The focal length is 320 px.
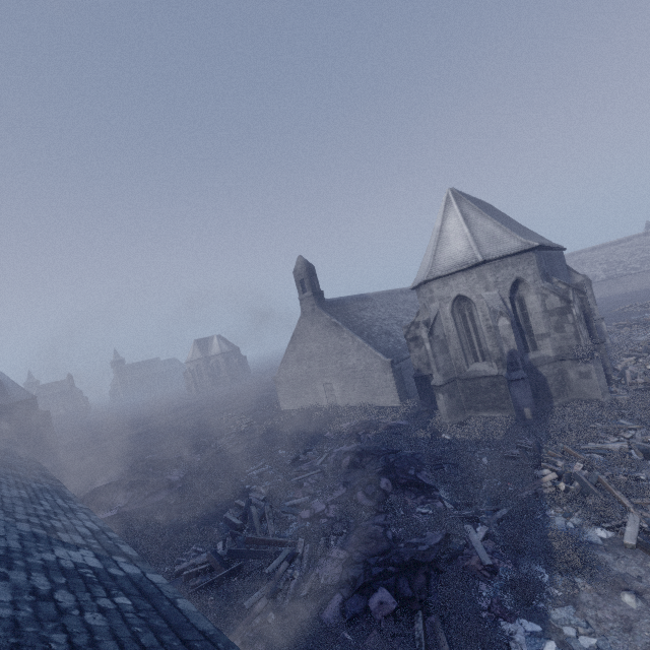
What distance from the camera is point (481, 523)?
29.0 ft

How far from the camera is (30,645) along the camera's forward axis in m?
2.72

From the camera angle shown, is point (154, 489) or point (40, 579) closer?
point (40, 579)

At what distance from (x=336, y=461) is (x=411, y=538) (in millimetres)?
6209

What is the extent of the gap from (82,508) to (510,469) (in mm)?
13409

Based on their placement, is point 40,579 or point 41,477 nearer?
point 40,579

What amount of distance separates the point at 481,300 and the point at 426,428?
7230 mm

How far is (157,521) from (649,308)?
46.1 meters

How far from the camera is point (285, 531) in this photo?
1077 cm

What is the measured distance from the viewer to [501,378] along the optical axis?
1531 cm

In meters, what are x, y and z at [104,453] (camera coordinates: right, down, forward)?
(-22.58, 13.13, 33.22)

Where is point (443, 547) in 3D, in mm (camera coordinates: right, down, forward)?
(3001, 5654, 8242)

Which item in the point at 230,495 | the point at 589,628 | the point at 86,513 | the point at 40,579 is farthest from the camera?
the point at 230,495

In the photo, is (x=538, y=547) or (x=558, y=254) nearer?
(x=538, y=547)

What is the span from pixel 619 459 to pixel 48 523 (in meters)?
15.3

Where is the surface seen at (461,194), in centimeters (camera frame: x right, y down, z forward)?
(759, -725, 1806)

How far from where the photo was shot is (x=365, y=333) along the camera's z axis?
26.0 metres

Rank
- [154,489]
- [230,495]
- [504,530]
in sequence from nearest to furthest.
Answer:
1. [504,530]
2. [230,495]
3. [154,489]

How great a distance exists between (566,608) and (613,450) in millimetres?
6846

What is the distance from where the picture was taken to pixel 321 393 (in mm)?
28297

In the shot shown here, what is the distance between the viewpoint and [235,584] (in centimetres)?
846

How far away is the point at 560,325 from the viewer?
1491 centimetres

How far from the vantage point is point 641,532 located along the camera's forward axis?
7.48 meters
